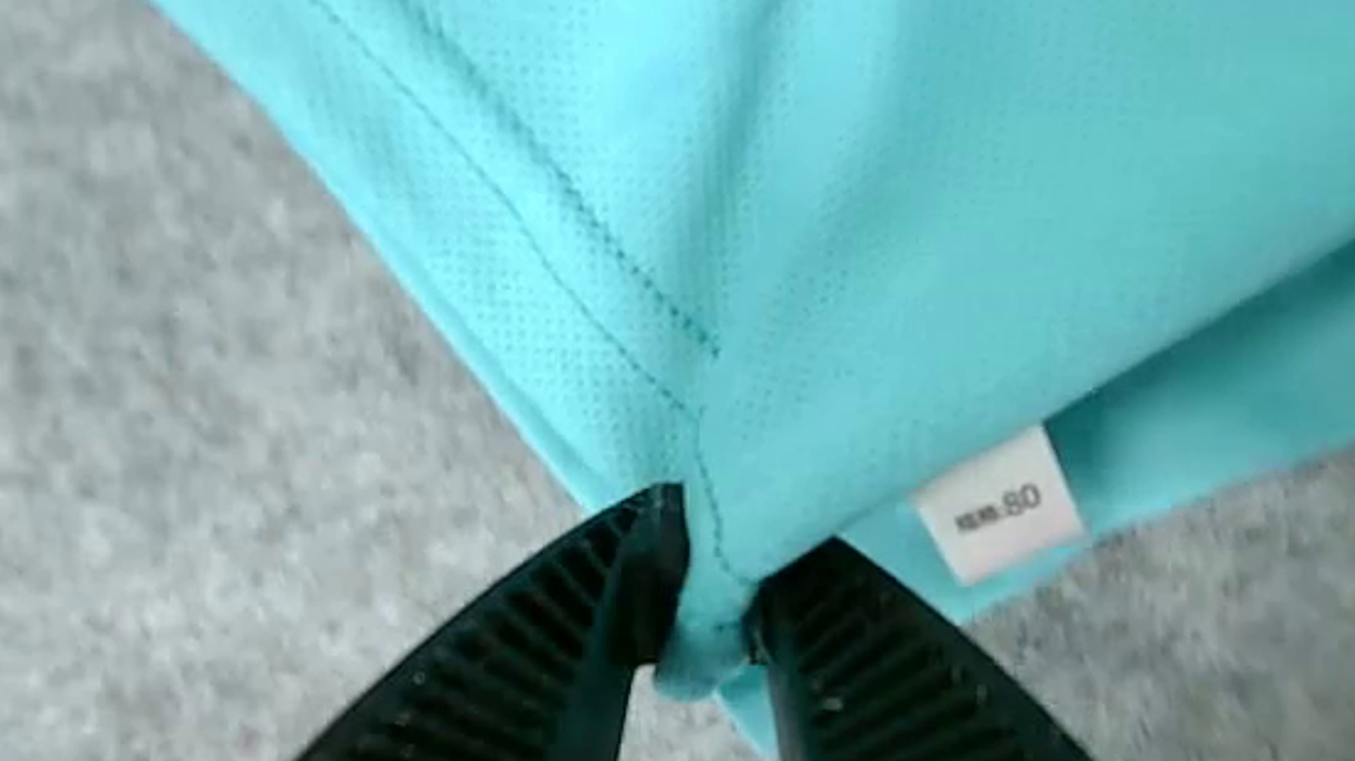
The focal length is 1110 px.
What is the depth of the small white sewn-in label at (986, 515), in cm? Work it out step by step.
True span ≈ 1.6 cm
Opposite edges: (935, 541), (1065, 476)
Apparent span = √((1065 - 935)² + (541 - 476)²) = 145 px
Depth = focal length × true span / apparent span = 1110 × 1.6 / 145 = 12.2 cm
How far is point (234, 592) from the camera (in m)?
0.15
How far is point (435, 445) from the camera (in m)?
0.14
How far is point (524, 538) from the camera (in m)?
0.14
